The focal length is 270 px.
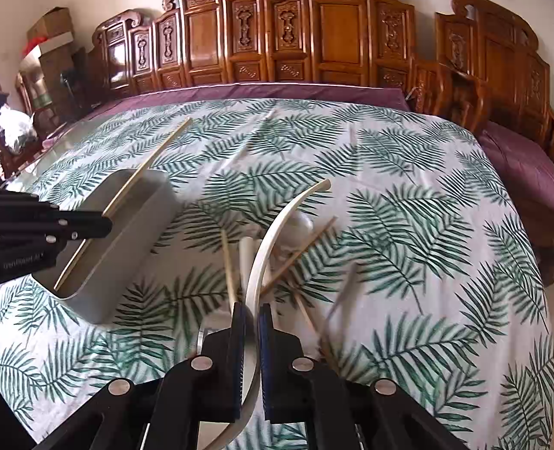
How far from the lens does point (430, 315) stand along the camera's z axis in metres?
0.217

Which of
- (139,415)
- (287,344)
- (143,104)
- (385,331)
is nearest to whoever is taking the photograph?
(139,415)

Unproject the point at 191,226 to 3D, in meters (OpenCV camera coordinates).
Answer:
(-0.108, 0.001, 0.322)

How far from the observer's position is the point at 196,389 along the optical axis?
0.210 ft

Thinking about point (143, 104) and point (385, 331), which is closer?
point (385, 331)

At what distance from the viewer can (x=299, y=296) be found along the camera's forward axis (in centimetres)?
24.5

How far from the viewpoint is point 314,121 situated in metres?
0.522

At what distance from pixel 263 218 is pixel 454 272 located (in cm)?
23.8

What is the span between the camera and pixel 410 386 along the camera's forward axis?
17.3cm

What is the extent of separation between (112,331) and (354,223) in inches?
11.76

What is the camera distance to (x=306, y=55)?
107.1 centimetres

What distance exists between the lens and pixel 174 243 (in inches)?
11.96

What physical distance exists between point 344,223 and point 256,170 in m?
0.164

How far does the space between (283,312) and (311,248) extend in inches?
3.15

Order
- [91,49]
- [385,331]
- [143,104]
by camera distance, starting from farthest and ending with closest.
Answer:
[91,49], [143,104], [385,331]

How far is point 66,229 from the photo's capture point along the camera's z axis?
137 millimetres

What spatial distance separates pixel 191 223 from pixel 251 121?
31.6 centimetres

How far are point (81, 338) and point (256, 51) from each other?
135.2cm

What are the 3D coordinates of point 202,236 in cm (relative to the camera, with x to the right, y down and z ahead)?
(-8.8, 1.4, 30.9)

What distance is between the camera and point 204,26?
1.102 m

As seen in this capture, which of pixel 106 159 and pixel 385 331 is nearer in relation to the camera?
pixel 385 331

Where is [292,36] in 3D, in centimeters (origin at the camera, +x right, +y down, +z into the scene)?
(9.9, -90.6, 103.6)

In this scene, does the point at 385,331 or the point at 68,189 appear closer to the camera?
the point at 385,331
